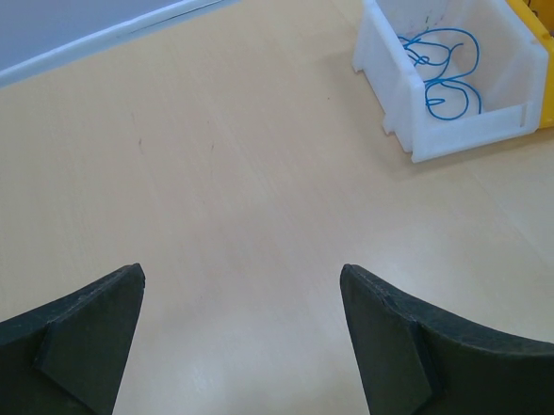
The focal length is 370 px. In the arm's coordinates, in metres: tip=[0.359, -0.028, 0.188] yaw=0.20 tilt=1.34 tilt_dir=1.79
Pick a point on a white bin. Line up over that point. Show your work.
White bin: at (509, 77)
Spot straight below the gripper: (267, 342)
Offset right in the picture ≈ 0.241 m
Offset up in the picture ≈ 0.238 m
Picture right, in the arm's axes = (cos(yaw), sin(yaw)) = (cos(0.20), sin(0.20)) = (0.980, 0.199)
Picture up, in the arm's axes = (-sin(yaw), cos(yaw)) = (-0.199, 0.980)
Move = offset right × picture right + offset up × picture up = 0.241 × (0.980, 0.199) + 0.238 × (-0.199, 0.980) = (0.189, 0.281) m
Goal = tip + move = (0.359, -0.028) + (0.189, 0.281) = (0.548, 0.253) m
Length of the move = √(0.189² + 0.281²) = 0.339 m
Lined up before the move (within 0.02 m)? 0.339 ≥ 0.02, so no
